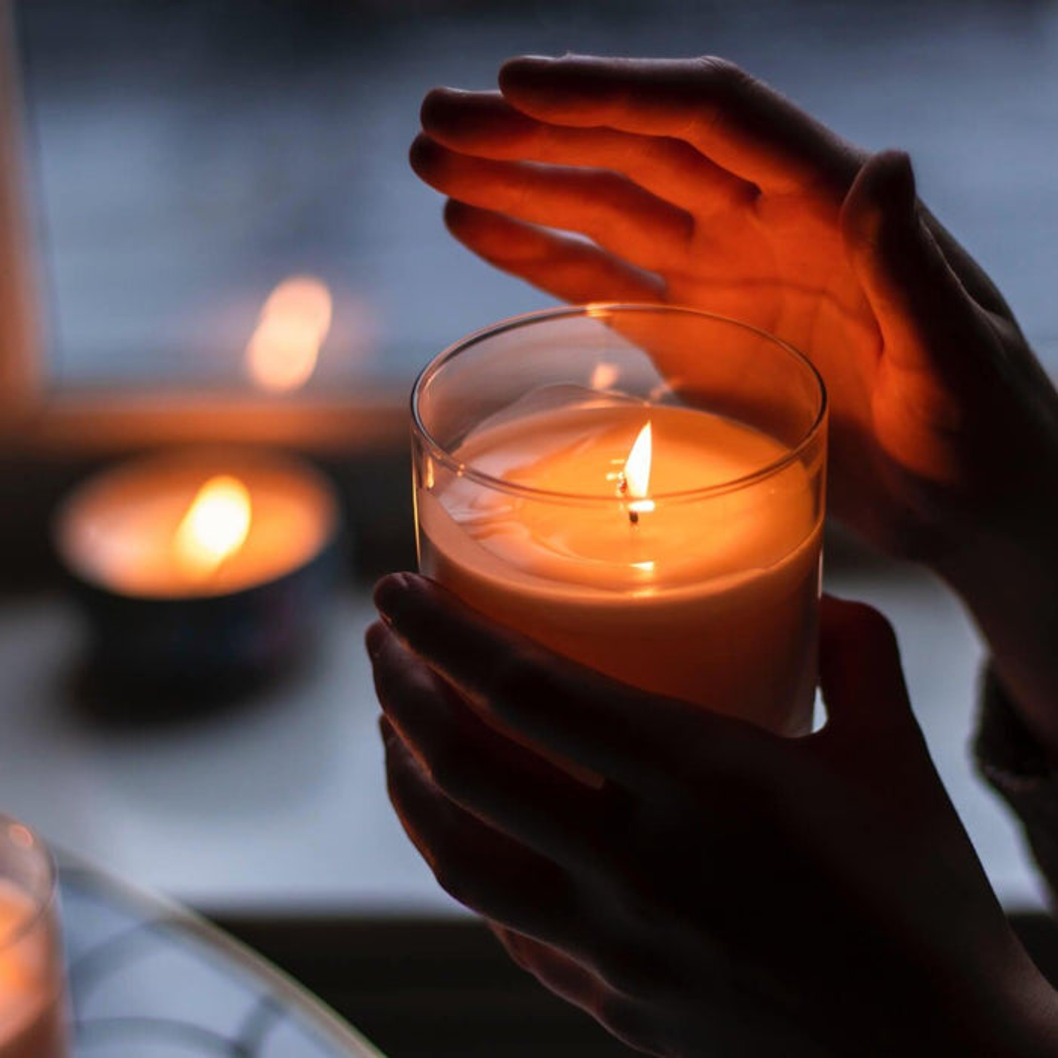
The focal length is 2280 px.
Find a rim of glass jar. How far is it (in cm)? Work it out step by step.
Pixel: (599, 313)
Edge pixels: (411, 398), (825, 407)
Apparent span = √((825 - 411)² + (407 - 398)²) = 414 px
True span ≈ 8.0 cm
Depth = focal length × true span / apparent span = 2280 × 8.0 / 414 = 44.1 cm
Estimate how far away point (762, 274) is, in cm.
49.4
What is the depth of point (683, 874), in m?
0.38
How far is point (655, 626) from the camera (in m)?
0.40
